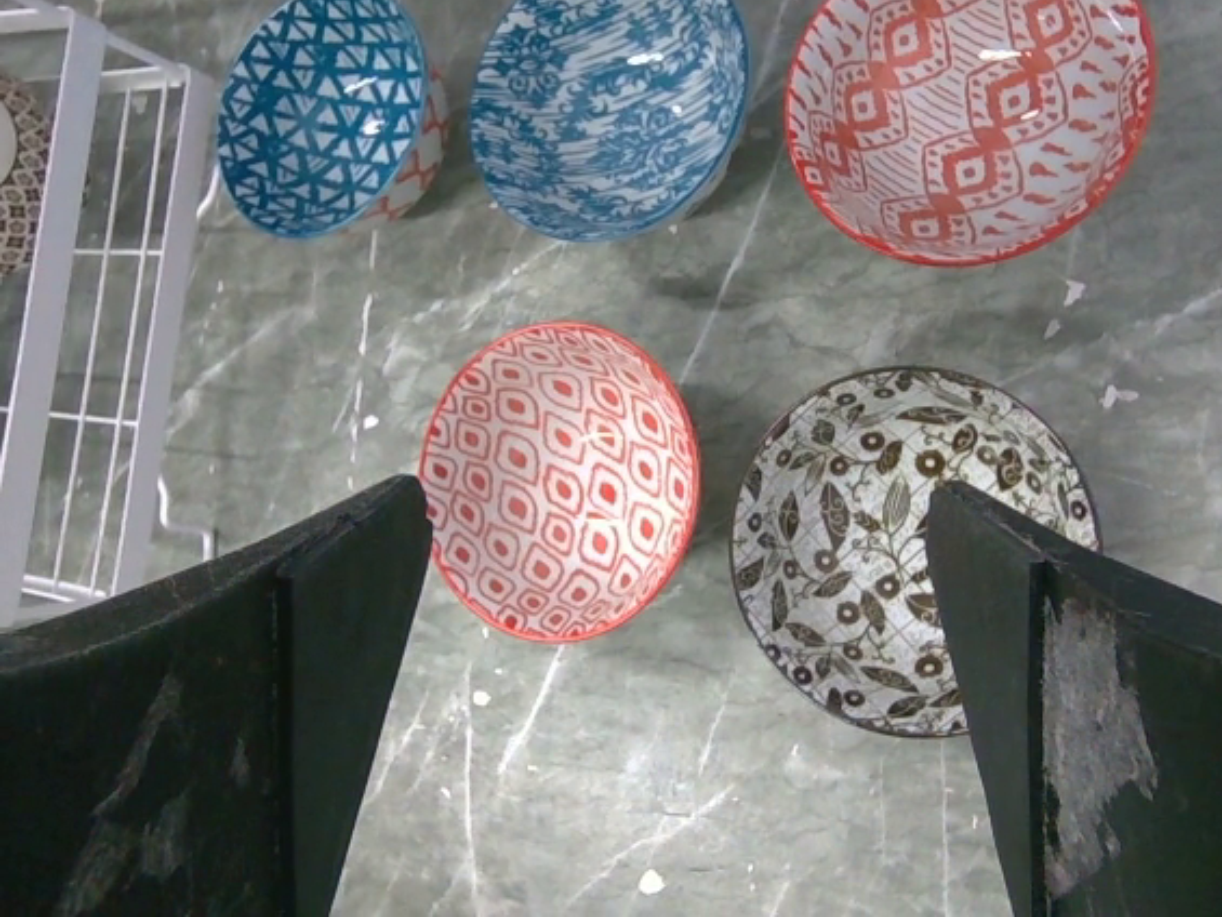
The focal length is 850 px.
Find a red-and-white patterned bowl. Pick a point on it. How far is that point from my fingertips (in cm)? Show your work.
Where the fingertips would meet: at (690, 488), depth ~ 14.9 cm
Red-and-white patterned bowl: at (967, 100), depth ~ 32.3 cm
Ahead = object depth - fingertip depth = 32.3 - 14.9 = 17.4 cm
Right of the fingertips ~ 10.2 cm
Down from the fingertips ~ -12.8 cm
Straight-line distance = sqrt(ahead**2 + right**2 + down**2) = sqrt(17.4**2 + 10.2**2 + (-12.8)**2) = 23.9 cm
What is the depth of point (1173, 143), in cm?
30.9
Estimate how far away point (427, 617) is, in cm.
39.3
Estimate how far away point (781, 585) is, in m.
0.304
